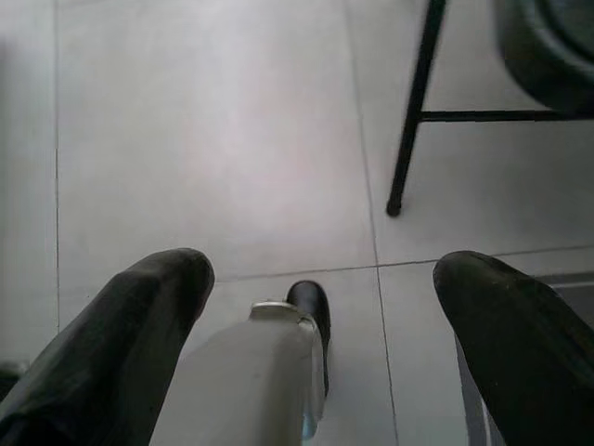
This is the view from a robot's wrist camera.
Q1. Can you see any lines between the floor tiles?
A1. Yes, thin dark lines run between the tiles.

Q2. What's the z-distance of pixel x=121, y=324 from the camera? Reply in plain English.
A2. 63 mm.

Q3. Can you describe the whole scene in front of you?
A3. I'm looking down at a light grey tiled floor, with my two black gripper fingers at the lower left and right. Between them is a pale grey shape with what looks like a black shoe tip beside it. At the upper right are a thin black frame with a crossbar and a dark rounded object, and part of a dark grey striped surface shows at the lower right.

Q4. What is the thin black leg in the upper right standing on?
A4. The thin black leg is standing on the light grey tiled floor.

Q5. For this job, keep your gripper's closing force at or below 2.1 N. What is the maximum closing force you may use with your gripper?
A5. The maximum closing force I may use is 2.1 N.

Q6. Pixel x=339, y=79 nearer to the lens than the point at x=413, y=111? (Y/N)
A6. N

